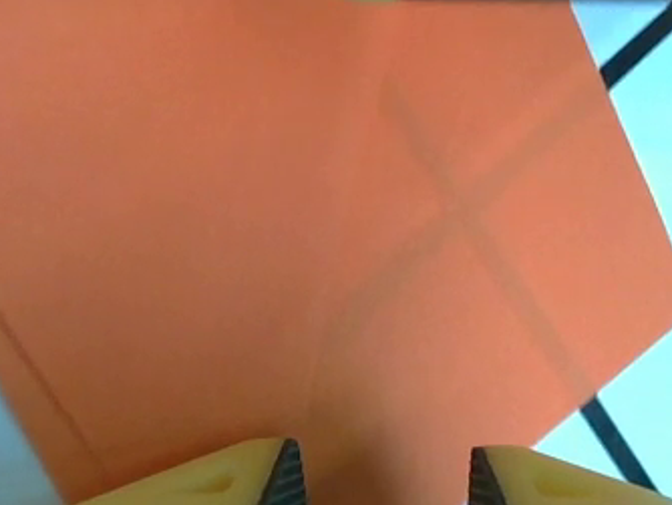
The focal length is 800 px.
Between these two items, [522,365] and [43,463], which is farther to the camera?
[522,365]

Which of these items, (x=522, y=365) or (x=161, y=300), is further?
(x=522, y=365)

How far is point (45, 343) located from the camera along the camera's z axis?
0.289ft

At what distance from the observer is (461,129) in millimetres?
112

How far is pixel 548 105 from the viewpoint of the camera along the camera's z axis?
118 mm

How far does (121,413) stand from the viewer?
9.1 cm

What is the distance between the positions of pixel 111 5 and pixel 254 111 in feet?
0.07

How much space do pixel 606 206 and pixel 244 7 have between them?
64 mm

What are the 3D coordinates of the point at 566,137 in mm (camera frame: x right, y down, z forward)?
(35, -18, 120)

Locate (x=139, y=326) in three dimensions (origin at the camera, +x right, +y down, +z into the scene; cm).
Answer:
(-2.2, 0.8, 9.2)

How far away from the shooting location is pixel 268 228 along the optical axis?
0.325ft

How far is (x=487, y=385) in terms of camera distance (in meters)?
0.11

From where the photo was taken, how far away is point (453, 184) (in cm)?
11.1

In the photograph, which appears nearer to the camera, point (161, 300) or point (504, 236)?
point (161, 300)

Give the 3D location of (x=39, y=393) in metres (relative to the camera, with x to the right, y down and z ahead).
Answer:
(-0.032, 0.015, 0.088)

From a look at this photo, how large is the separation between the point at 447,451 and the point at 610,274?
3.9 centimetres

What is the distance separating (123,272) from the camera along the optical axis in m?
0.09

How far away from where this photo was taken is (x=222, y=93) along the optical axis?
0.318 ft

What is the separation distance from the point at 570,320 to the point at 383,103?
1.71 inches

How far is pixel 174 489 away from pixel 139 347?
0.061 feet

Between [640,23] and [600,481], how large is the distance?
8.1 centimetres
